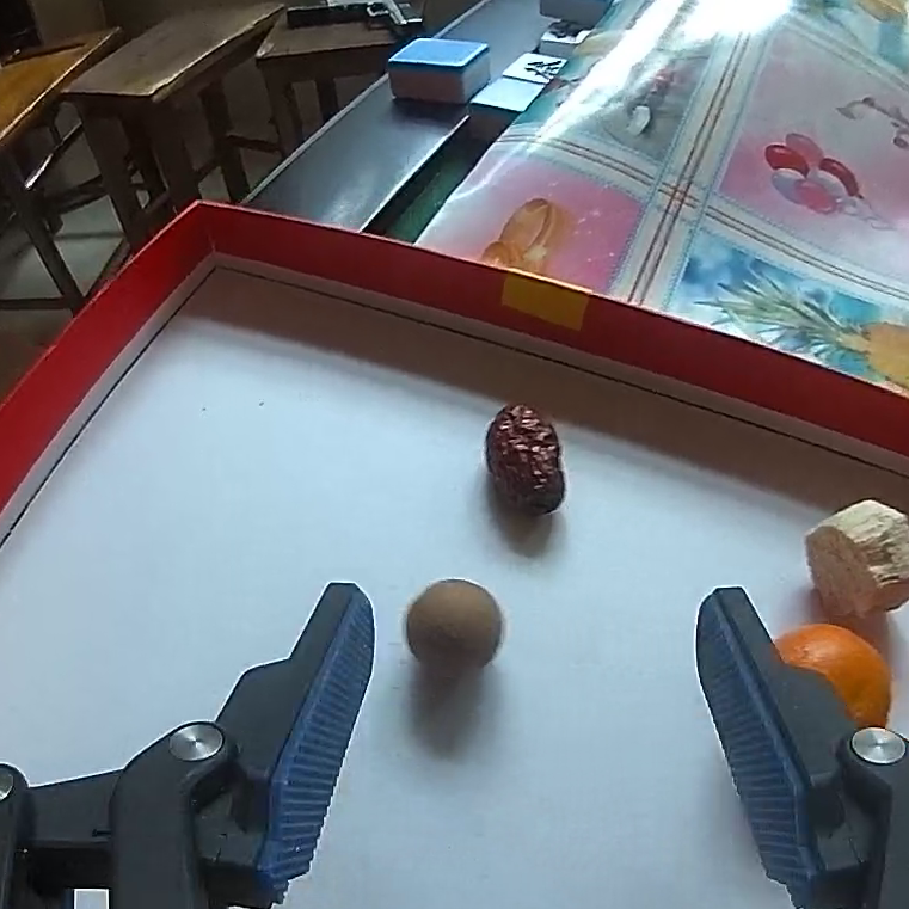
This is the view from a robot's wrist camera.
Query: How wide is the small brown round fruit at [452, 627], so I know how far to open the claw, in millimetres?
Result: 21 mm
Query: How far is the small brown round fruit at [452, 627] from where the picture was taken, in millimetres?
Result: 147 mm
